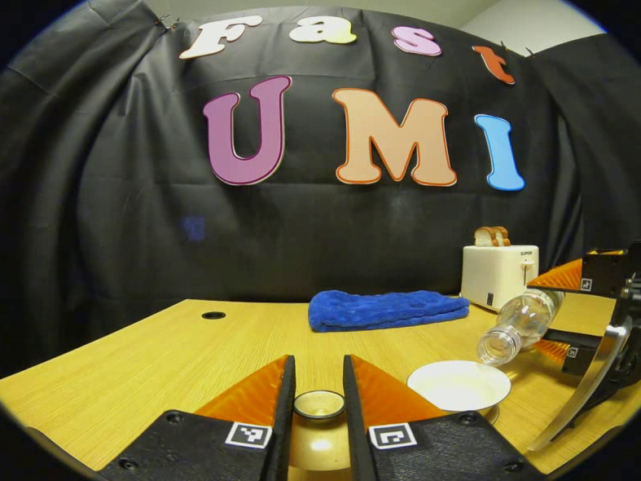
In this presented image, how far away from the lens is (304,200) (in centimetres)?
65.0

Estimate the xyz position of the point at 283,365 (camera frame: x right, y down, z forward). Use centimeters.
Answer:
(-2.2, 8.5, 13.8)

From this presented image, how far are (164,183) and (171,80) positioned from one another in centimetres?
40.7

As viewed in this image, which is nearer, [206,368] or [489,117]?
[206,368]

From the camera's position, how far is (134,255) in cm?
56.5

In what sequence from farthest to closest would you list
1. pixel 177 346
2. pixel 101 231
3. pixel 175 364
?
pixel 101 231, pixel 177 346, pixel 175 364

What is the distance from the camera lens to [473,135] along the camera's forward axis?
642 millimetres

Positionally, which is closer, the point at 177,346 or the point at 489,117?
the point at 177,346

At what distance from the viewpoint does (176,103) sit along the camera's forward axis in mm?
598

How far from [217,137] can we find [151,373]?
25.29 inches

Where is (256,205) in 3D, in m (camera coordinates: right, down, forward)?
(-0.163, -0.101, 0.651)

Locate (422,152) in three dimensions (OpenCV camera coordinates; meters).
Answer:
(0.279, -0.273, 0.641)

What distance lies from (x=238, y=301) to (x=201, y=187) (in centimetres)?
36.5

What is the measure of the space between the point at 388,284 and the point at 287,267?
10.64 inches

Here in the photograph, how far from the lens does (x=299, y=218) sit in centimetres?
65.2

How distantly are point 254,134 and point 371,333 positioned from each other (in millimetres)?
597

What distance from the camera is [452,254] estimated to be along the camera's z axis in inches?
25.96

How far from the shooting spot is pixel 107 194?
49.0 centimetres

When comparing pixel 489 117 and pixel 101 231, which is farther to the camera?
pixel 489 117

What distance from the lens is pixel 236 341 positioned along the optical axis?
38.5 centimetres

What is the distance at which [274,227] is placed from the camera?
0.654 meters

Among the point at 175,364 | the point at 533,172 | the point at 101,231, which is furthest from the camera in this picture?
the point at 533,172

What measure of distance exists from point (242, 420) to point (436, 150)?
76.1 centimetres
